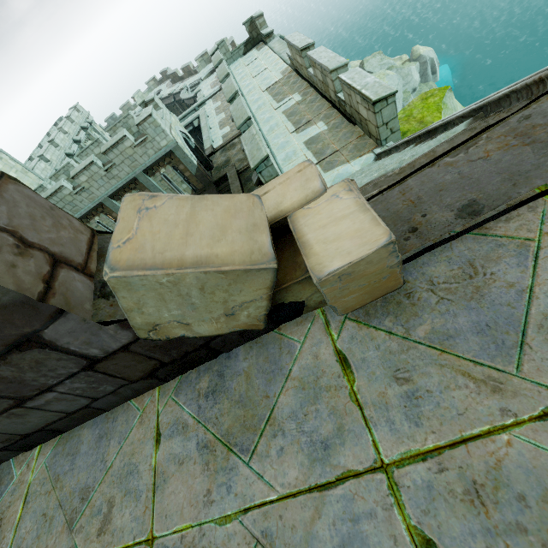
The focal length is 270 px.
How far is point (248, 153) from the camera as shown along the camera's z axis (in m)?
8.48

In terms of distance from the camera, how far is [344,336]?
1409 millimetres

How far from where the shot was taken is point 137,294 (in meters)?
1.12

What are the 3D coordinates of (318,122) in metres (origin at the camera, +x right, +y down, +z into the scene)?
(1.60, -5.53, 9.97)

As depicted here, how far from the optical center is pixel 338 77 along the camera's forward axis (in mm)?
8062

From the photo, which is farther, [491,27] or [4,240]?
[491,27]

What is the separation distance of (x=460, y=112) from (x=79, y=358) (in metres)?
5.06

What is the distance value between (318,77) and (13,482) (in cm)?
1259

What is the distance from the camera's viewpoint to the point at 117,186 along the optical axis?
18672 millimetres

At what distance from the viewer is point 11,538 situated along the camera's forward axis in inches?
70.1

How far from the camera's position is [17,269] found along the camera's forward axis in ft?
3.51

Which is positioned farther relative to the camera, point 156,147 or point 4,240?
point 156,147

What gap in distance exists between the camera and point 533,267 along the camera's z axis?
1.17 m

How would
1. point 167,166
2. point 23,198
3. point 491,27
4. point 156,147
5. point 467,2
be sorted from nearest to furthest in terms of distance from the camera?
point 23,198, point 156,147, point 167,166, point 491,27, point 467,2

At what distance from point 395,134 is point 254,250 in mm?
8075

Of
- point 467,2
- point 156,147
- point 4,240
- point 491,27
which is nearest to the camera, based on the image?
point 4,240

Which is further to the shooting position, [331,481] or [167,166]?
[167,166]

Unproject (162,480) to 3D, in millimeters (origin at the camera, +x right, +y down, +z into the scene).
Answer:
(-605, 1120, 1483)

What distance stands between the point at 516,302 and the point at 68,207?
24.0 m

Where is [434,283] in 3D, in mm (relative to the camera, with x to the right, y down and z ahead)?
(779, 48, 1329)

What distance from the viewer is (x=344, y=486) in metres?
1.10

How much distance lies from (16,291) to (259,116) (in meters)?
13.6

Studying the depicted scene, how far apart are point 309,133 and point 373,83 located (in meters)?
3.05
